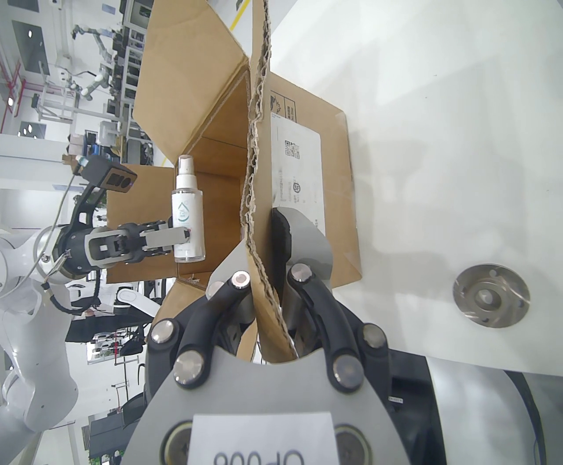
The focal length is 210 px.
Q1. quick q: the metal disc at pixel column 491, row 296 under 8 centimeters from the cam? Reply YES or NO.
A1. NO

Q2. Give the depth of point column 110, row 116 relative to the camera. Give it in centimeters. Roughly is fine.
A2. 443 centimeters

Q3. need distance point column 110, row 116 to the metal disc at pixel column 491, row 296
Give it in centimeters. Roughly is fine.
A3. 616 centimeters

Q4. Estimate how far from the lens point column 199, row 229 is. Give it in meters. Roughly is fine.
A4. 0.31 meters

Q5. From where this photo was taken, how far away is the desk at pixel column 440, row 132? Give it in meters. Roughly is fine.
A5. 0.20 meters

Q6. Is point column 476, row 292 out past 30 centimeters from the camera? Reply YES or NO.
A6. NO

